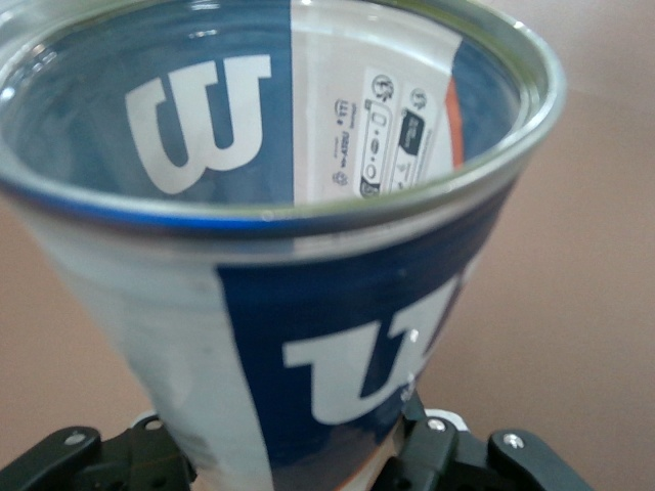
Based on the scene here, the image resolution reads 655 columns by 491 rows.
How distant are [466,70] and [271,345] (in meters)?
0.104

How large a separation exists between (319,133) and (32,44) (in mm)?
93

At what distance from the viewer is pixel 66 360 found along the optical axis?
227 millimetres

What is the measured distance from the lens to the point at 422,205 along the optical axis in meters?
0.068

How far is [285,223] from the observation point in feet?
0.205

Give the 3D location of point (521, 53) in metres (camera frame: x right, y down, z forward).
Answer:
(0.052, -0.054, 0.107)

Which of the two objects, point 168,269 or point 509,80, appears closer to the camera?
point 168,269

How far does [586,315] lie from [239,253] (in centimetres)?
29.2

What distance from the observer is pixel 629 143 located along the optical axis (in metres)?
0.397

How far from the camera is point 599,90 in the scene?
44.7 centimetres

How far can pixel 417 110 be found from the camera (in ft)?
0.457

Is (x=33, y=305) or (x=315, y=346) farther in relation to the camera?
(x=33, y=305)

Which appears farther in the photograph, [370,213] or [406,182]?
[406,182]

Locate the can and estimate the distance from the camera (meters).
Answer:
(306, 307), 0.073 meters

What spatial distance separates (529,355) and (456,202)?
8.83 inches

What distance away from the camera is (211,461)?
0.104 m

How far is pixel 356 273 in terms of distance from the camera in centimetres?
7.1

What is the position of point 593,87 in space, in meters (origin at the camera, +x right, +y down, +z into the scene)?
(0.300, -0.186, 0.449)
